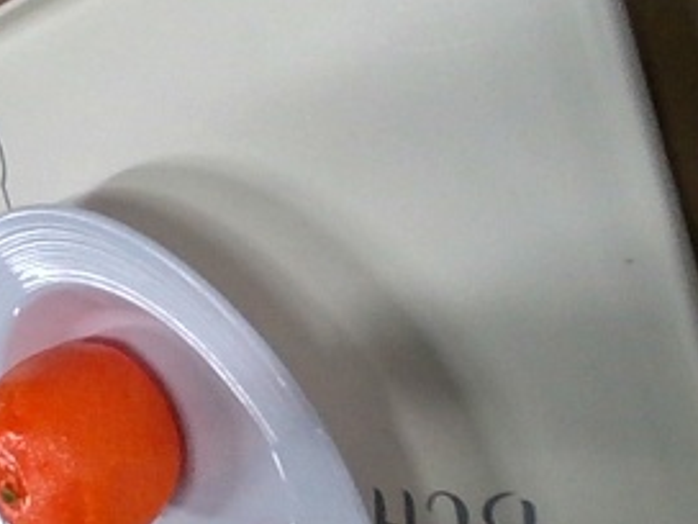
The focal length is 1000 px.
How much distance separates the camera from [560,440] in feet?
0.857

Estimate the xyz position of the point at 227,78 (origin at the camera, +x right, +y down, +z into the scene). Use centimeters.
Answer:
(-3.6, -5.3, 28.6)

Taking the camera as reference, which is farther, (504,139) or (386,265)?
(386,265)

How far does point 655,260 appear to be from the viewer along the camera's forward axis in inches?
8.96

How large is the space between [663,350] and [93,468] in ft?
0.588

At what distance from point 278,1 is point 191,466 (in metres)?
0.182

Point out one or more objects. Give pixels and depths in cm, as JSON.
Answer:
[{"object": "tray", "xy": [414, 83], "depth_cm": 24.8}]

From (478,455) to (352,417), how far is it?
43mm

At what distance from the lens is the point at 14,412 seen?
0.319 m

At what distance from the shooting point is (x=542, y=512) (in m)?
0.273

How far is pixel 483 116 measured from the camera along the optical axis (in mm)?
240

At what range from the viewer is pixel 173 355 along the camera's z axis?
0.347 metres

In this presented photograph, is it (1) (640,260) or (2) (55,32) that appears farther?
(2) (55,32)

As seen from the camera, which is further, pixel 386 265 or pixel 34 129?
pixel 34 129

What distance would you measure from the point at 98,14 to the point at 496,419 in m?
0.174

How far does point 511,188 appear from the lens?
0.243m

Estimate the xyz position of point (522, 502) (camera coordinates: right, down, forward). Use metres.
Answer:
(0.046, 0.064, 0.276)

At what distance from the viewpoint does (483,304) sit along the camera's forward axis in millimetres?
260
